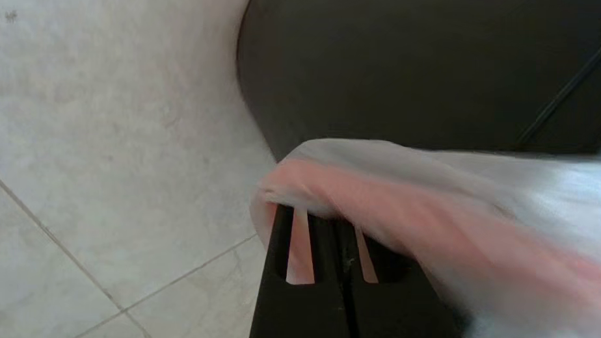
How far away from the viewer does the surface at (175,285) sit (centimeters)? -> 39.9
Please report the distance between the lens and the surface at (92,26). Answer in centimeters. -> 28.5
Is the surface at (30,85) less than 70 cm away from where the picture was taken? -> yes
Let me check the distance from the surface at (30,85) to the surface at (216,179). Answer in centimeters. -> 15.5
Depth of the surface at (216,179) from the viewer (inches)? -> 14.5
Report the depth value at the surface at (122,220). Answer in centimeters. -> 35.1
